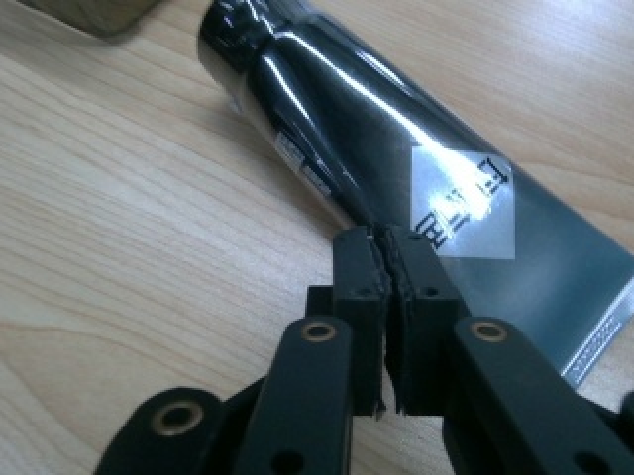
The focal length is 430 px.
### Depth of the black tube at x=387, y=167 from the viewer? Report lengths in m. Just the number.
0.112

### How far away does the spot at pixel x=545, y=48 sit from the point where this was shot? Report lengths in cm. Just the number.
16.2

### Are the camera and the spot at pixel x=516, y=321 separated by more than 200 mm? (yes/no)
no

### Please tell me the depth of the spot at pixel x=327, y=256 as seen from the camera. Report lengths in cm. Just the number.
12.9

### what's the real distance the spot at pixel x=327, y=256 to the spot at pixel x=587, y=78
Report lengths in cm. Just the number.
12.1

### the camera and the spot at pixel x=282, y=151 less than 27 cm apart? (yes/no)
yes

